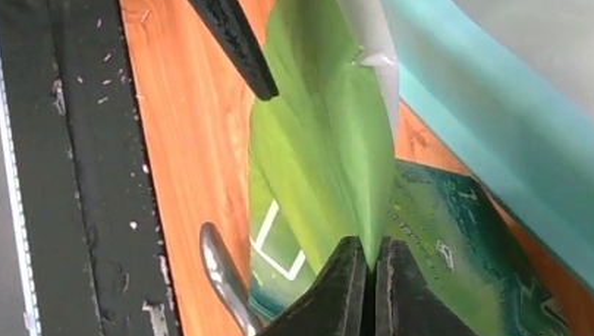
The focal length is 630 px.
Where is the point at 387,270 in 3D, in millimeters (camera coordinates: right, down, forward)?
(18, 20, 119)

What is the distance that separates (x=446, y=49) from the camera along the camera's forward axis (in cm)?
25.7

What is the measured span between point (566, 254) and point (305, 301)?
22.0 centimetres

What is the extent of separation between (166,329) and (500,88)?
325mm

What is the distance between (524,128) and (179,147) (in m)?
0.31

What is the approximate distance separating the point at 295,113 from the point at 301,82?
1.1cm

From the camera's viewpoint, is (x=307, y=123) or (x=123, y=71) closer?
(x=307, y=123)

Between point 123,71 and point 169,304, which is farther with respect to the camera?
point 123,71

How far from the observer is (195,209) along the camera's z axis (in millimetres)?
481

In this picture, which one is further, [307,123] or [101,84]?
[101,84]

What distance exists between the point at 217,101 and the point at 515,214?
0.858 ft

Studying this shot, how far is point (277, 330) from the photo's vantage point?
0.09m

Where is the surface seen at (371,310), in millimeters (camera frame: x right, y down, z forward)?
(13, 24, 104)

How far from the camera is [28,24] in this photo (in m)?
0.56

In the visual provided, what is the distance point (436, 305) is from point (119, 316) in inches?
16.79

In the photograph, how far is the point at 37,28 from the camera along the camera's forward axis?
0.56 metres

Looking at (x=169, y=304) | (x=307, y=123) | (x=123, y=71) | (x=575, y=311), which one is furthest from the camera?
(x=123, y=71)

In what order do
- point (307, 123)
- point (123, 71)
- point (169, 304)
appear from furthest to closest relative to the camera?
point (123, 71) > point (169, 304) > point (307, 123)

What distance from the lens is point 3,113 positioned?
560 mm

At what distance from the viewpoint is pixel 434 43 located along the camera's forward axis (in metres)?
0.26

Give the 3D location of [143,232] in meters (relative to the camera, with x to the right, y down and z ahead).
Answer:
(-0.114, 0.049, 0.492)

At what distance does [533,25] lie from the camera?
40.1 cm

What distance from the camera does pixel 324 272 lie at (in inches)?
4.77
